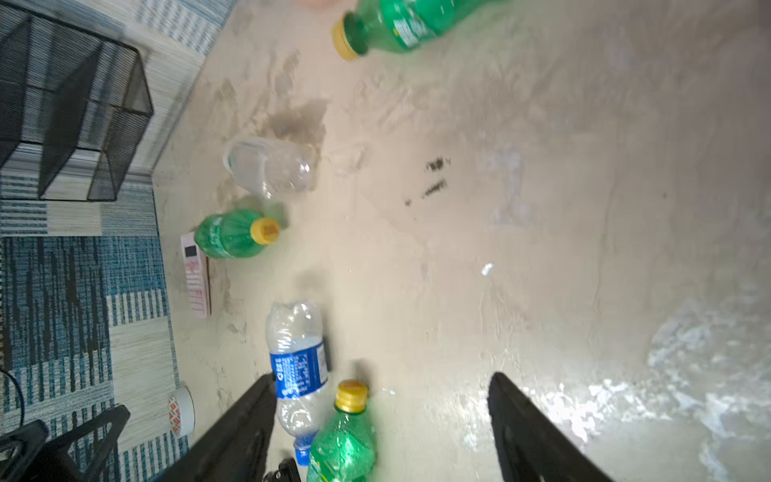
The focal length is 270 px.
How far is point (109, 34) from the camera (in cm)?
44.3
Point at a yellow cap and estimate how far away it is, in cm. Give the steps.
Position in the image: (351, 390)
Edge pixels: (336, 394), (366, 398)
Size in the image = √((366 − 336)² + (398 − 394)²) = 30 px
Actual size ≈ 2.9 cm
Depth = focal length × actual size ÷ size in the image = 270 × 2.9 ÷ 30 = 26.1 cm
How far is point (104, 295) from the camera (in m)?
0.63
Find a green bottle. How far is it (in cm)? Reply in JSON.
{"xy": [234, 235], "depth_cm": 33.3}
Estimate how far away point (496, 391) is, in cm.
8.6
